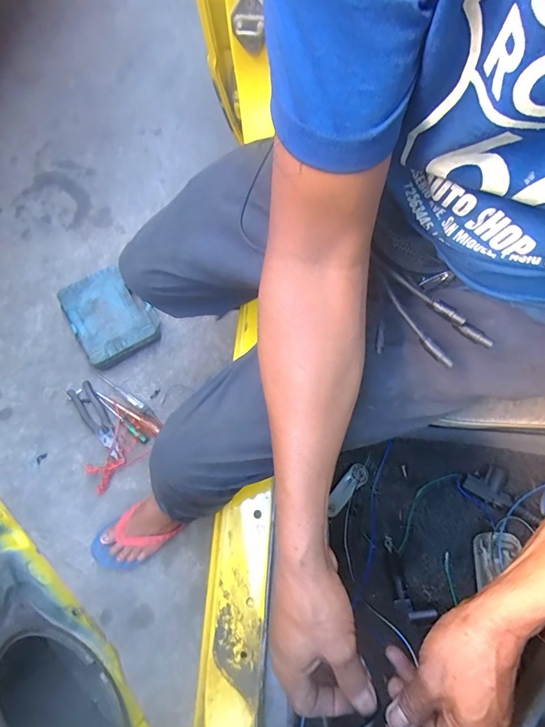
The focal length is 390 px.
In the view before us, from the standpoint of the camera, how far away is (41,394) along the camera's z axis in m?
0.94

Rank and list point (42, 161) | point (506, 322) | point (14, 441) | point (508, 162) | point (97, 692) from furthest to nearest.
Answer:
point (42, 161) > point (14, 441) > point (97, 692) > point (506, 322) > point (508, 162)

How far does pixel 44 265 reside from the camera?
1042mm

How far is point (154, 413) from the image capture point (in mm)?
916

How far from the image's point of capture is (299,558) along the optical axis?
0.30 meters

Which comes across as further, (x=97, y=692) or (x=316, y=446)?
(x=97, y=692)

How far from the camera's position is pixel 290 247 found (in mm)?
277

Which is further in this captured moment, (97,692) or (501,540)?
(501,540)

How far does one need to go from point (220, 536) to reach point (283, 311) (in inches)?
15.77

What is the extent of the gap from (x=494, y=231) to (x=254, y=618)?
52.4 centimetres

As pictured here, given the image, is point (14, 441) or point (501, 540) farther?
point (14, 441)

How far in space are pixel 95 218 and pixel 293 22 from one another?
108.7 cm

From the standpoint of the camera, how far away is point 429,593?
58.4cm

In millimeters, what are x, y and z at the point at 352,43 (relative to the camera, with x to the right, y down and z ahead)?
(38, -152, 187)

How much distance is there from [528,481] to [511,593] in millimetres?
418

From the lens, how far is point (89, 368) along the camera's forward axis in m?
0.96

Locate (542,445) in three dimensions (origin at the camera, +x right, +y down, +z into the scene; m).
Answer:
(0.445, 0.136, 0.646)

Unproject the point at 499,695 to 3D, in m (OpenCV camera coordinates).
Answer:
(0.164, 0.240, 0.283)

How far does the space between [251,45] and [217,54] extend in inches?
3.58

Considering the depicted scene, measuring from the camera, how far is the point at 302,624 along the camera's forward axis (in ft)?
0.99

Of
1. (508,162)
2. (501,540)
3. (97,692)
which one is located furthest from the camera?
(501,540)

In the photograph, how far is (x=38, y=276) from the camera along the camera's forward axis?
3.399ft

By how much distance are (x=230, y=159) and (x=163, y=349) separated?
1.890ft
